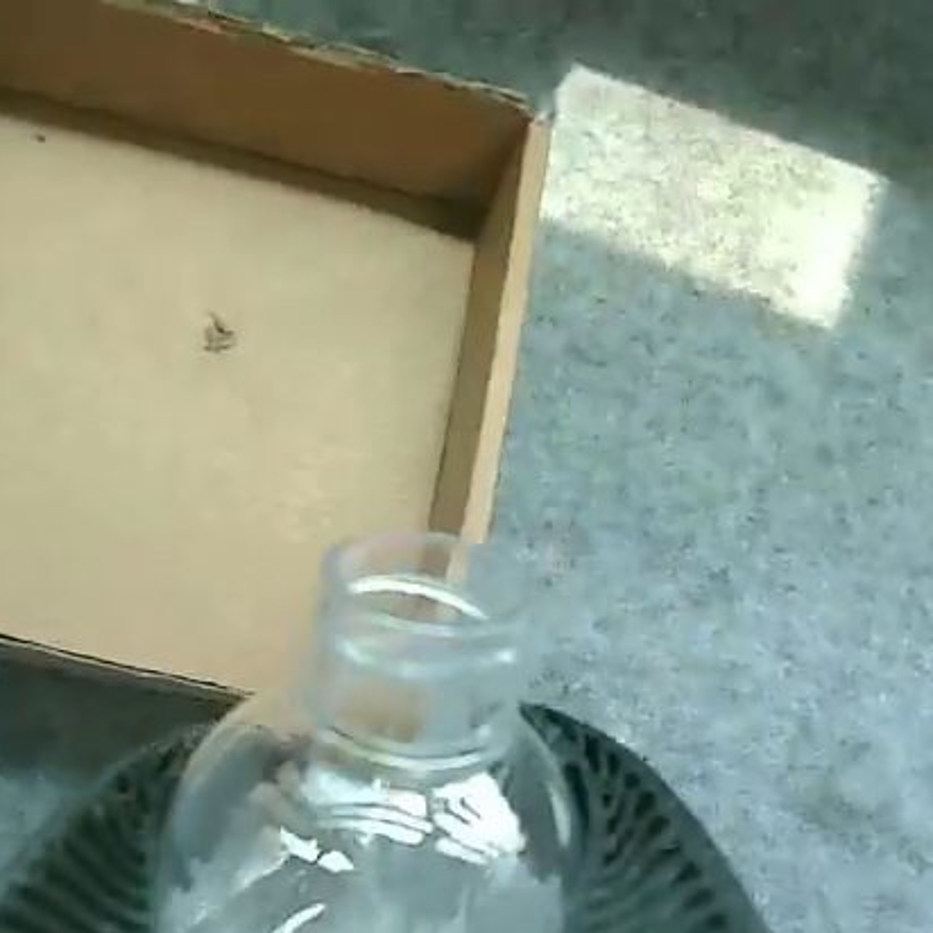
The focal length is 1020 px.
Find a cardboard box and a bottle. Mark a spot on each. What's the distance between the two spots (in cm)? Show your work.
Cardboard box: at (141, 304), depth ≈ 26.3 cm
Bottle: at (295, 884), depth ≈ 9.7 cm
Offset across the image ≈ 11.1 cm
Depth offset = 26.3 − 9.7 = 16.6 cm
Distance = √(offset across the image² + depth offset²) = √(11.1² + 16.6²) = 20.0 cm
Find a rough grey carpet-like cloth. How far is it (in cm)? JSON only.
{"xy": [809, 481], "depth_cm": 28.1}
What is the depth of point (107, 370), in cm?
25.6
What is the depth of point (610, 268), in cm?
29.2
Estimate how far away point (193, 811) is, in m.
0.103
